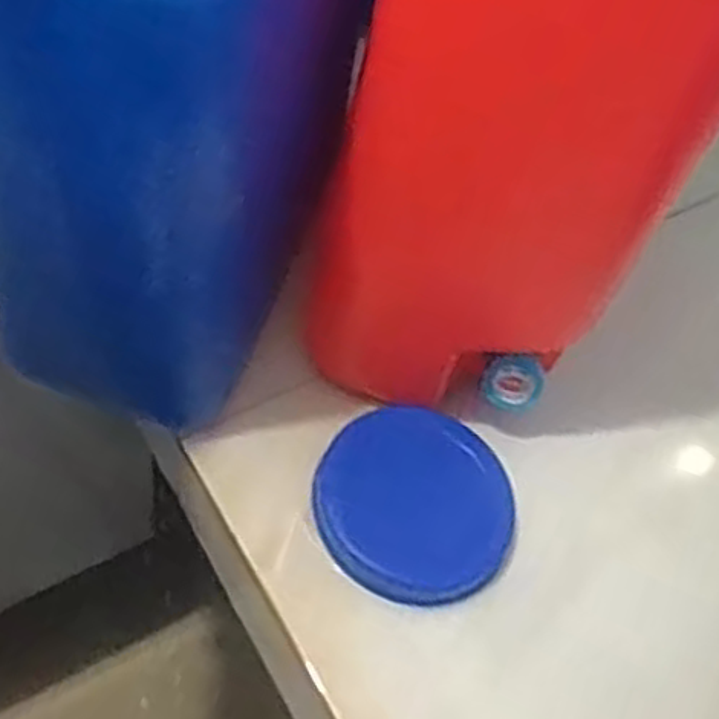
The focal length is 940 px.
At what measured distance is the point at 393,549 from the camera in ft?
1.970

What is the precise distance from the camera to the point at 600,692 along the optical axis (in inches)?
23.35

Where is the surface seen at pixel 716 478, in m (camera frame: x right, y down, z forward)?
(0.223, 0.071, 0.665)

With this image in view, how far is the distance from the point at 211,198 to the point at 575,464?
33.5 cm

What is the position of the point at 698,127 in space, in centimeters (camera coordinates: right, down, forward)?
(14.8, -10.6, 44.1)

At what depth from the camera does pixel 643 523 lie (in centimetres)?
64.1

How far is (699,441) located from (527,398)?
0.435 ft

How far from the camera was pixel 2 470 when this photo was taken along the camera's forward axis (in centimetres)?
81.4

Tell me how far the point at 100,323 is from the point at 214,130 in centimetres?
20.0

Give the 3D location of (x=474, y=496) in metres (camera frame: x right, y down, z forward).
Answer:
(0.067, 0.081, 0.615)

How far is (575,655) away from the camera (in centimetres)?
60.1

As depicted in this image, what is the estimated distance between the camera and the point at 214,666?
1411mm

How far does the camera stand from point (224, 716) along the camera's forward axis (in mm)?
1409

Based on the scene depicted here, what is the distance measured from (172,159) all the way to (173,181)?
0.012m

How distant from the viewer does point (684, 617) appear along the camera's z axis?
0.615 meters

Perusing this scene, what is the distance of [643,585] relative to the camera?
621 mm

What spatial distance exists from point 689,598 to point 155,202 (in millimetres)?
403
